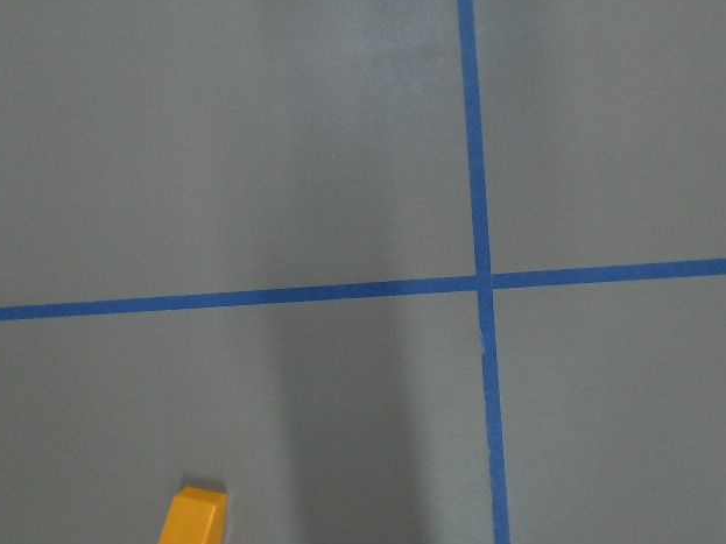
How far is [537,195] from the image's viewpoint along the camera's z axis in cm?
34.9

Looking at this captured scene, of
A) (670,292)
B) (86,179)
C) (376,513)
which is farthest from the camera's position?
(86,179)

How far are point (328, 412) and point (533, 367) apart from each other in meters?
0.14

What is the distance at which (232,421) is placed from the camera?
378 millimetres

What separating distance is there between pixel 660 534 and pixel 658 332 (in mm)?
127

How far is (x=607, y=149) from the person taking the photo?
1.126 feet

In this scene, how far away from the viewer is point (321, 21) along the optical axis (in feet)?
1.22

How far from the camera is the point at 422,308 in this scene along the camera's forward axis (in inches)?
14.16

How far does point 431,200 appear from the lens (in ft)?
1.18

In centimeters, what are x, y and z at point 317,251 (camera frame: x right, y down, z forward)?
(-3.1, -1.4, 37.0)

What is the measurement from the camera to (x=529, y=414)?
350mm

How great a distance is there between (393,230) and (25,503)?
0.34m

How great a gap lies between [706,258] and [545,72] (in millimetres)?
154

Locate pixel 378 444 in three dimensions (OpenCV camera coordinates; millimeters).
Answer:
(10, 116, 363)

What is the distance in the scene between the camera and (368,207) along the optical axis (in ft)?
1.20

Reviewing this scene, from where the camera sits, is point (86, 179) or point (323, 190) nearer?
point (323, 190)

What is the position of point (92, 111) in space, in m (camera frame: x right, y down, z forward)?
(-0.199, -0.118, 0.395)

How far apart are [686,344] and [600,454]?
8.8 centimetres

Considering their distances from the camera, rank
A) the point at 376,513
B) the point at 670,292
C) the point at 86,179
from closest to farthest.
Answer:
1. the point at 670,292
2. the point at 376,513
3. the point at 86,179

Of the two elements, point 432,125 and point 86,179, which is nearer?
point 432,125

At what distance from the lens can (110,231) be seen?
1.286 feet

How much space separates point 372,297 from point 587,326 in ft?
0.46
